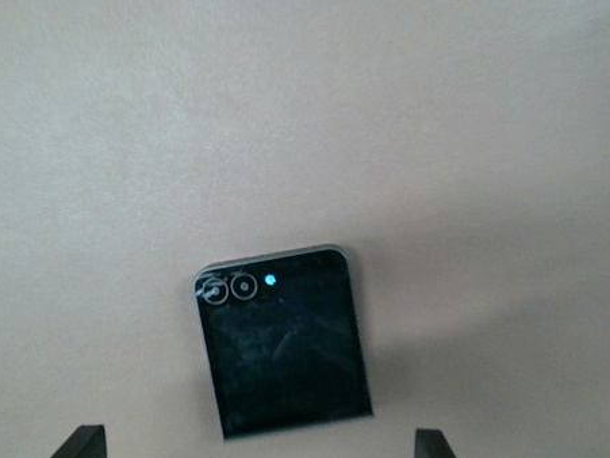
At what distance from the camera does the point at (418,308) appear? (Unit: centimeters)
25.0 centimeters
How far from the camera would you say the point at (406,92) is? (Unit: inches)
9.6 inches
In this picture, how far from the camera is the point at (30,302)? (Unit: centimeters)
24.7 centimeters
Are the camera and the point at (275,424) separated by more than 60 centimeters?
Nope
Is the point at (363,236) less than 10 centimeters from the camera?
Nope
